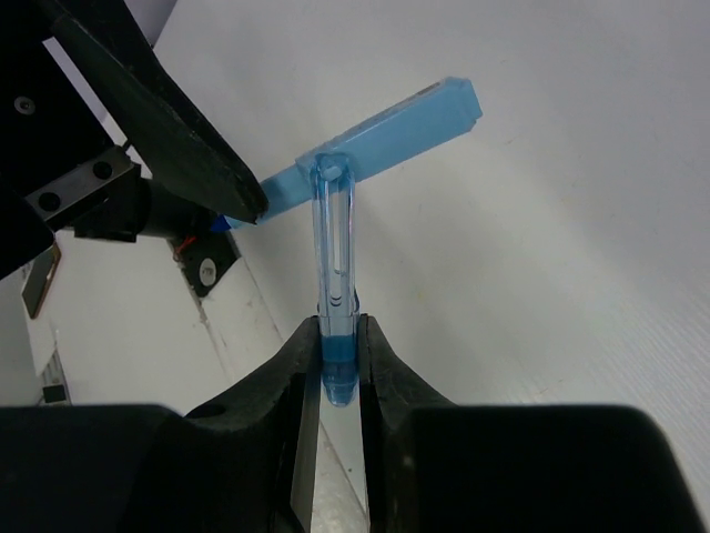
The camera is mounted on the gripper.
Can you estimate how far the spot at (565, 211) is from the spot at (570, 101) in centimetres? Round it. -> The distance separating the spot at (570, 101) and the spot at (565, 211) is roughly 7 centimetres.
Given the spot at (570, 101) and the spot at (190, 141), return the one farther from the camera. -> Of the spot at (570, 101) and the spot at (190, 141), the one sitting further away is the spot at (570, 101).
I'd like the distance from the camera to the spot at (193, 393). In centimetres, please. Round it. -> From where the picture was taken, the spot at (193, 393) is about 50 centimetres away.
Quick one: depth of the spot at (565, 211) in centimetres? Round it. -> From the viewpoint of this photo, the spot at (565, 211) is 26 centimetres away.
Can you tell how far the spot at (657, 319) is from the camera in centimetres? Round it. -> The camera sees the spot at (657, 319) at a depth of 23 centimetres.
